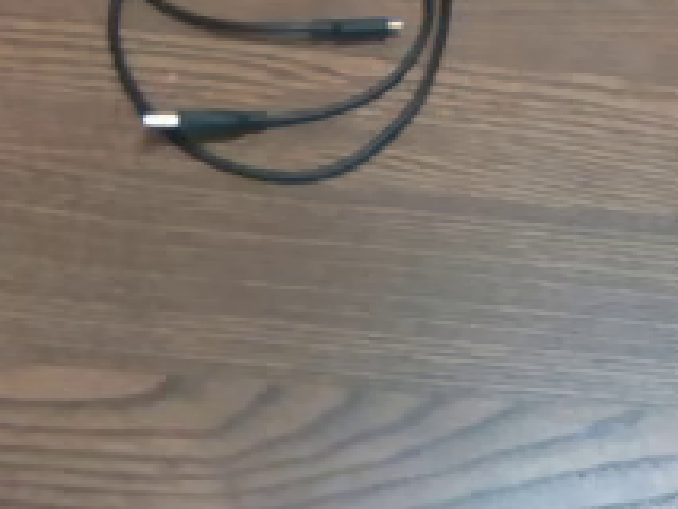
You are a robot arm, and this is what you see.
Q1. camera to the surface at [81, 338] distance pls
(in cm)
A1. 42

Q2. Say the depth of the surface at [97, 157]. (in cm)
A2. 46

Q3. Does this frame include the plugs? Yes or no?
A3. yes

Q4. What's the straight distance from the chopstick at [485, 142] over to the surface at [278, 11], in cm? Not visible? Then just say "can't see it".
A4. can't see it

